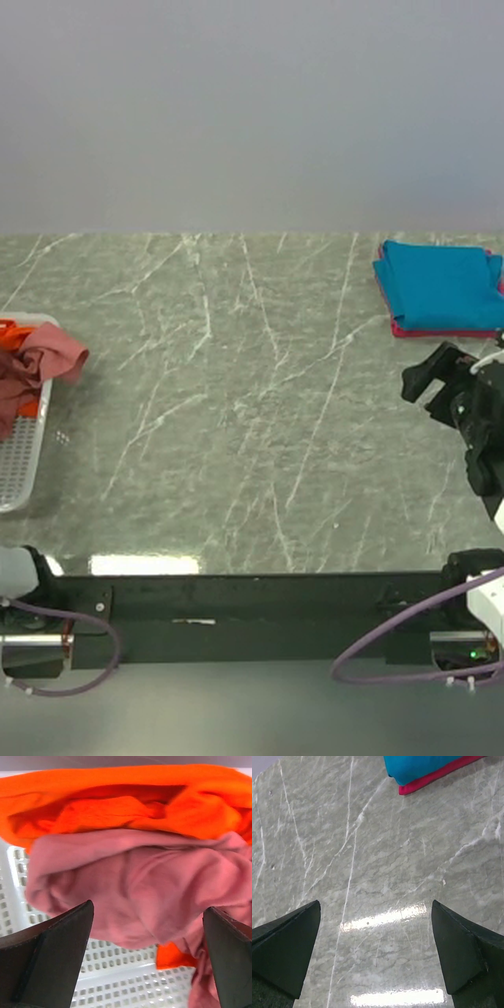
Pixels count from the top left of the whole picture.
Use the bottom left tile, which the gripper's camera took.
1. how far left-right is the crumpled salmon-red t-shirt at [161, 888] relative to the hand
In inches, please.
right 0.4 in
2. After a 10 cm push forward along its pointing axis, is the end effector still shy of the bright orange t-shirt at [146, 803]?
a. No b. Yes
a
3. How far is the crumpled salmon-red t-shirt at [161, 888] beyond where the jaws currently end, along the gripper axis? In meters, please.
0.009 m
